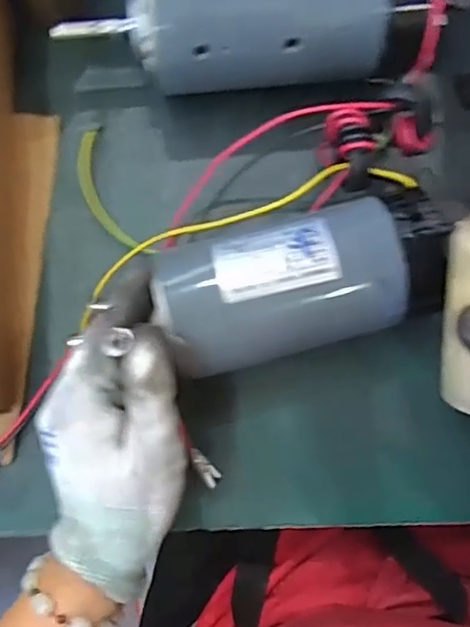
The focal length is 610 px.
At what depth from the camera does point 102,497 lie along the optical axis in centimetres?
26.7

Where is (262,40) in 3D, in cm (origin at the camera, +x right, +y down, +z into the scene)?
(1.5, -14.9, 36.0)

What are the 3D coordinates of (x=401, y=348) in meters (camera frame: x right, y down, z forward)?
(0.104, 0.023, 0.386)

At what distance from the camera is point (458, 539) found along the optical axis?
48.8 centimetres

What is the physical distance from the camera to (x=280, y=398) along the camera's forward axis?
1.264 feet

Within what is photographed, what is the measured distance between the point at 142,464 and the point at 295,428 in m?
0.139

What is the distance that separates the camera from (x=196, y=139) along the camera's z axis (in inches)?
15.88

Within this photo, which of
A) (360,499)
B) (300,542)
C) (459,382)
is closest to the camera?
(459,382)

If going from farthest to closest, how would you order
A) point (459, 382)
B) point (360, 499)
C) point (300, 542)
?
point (300, 542), point (360, 499), point (459, 382)

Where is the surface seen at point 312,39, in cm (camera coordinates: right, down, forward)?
(4.2, -14.8, 36.0)

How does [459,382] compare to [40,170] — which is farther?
[40,170]

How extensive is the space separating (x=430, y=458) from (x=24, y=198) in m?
0.305

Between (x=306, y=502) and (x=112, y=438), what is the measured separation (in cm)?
15.9

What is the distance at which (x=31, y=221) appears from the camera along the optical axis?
397mm

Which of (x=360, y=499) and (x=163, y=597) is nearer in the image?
(x=360, y=499)

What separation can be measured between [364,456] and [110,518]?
0.178 m

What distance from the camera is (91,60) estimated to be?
0.411 m

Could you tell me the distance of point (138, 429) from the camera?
0.894ft

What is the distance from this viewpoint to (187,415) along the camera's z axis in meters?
0.378

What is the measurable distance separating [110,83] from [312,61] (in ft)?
0.431

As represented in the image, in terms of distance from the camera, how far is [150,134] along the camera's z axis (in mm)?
404

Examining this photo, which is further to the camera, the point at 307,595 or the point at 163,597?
the point at 163,597

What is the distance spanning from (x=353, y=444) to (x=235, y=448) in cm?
7.5
